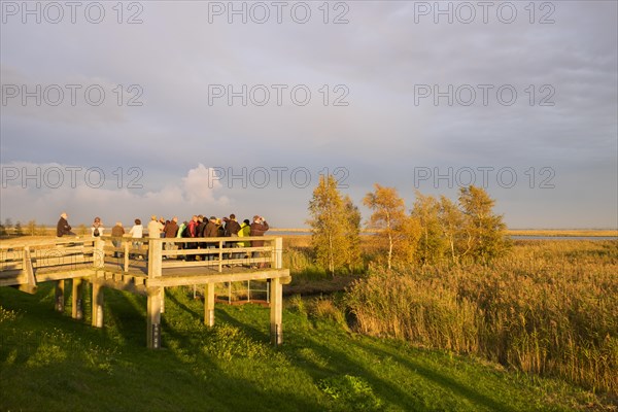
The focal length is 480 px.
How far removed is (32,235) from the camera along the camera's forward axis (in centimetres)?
5791

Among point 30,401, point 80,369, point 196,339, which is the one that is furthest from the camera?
point 196,339

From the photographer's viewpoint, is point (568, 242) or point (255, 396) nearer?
point (255, 396)

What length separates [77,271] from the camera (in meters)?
17.1

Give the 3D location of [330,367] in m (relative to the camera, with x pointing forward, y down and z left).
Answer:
(14.59, 4.91, -0.64)

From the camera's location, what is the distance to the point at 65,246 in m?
19.7

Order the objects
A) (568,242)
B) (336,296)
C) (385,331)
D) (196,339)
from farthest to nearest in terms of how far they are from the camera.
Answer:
1. (568,242)
2. (336,296)
3. (385,331)
4. (196,339)

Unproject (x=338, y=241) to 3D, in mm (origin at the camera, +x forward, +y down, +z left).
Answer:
(46156, 3422, -2827)

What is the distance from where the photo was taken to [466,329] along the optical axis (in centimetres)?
1794

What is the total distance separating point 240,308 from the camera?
2461 cm

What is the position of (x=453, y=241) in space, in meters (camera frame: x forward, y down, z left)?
(54.06, 4.01, -16.32)

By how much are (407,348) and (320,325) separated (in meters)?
5.00

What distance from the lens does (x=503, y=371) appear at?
14969mm

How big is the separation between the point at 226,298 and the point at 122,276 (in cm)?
1277

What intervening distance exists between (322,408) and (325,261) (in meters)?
34.5

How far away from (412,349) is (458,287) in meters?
5.48

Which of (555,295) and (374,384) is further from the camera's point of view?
(555,295)

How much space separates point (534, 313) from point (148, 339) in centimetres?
1304

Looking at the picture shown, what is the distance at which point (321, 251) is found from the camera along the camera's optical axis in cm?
4591

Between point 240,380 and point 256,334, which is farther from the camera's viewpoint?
point 256,334

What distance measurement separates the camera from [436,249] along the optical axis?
49.8m

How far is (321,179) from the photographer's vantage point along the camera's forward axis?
47.7 metres

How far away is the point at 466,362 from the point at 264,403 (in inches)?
313
